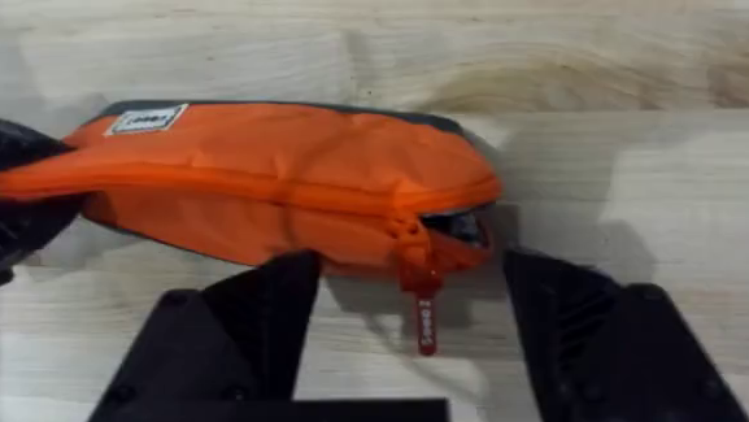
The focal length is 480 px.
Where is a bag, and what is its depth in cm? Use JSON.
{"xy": [242, 181], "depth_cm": 17.3}
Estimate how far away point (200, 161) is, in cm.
17.5
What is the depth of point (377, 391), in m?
0.283
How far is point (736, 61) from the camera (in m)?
0.228
